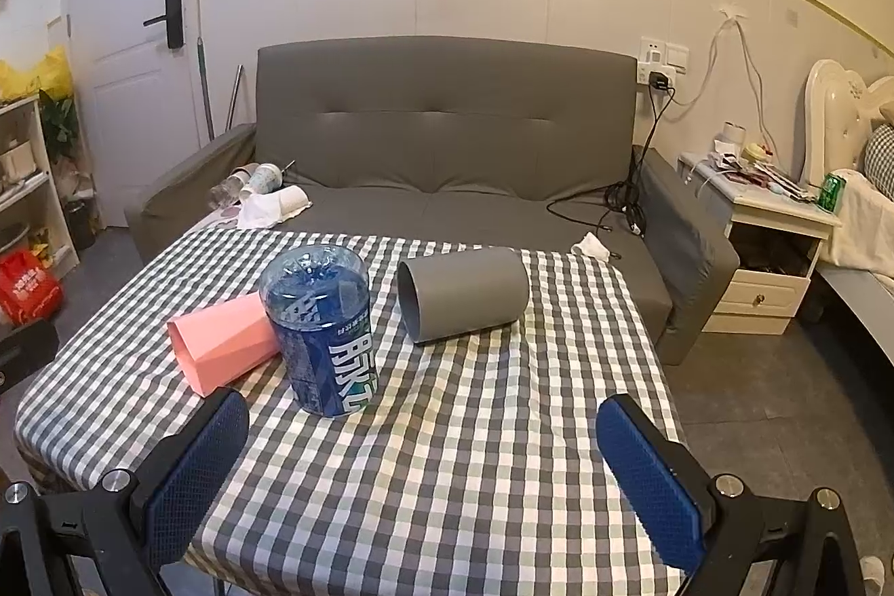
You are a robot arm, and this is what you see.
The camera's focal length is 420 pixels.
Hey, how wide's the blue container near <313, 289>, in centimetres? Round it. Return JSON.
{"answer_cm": 6}
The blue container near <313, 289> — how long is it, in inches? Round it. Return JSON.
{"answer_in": 5}
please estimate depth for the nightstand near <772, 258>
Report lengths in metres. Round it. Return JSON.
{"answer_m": 1.02}
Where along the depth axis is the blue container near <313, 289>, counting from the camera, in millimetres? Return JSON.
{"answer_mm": 245}
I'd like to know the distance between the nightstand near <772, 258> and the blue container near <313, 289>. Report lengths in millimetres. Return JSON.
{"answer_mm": 1436}
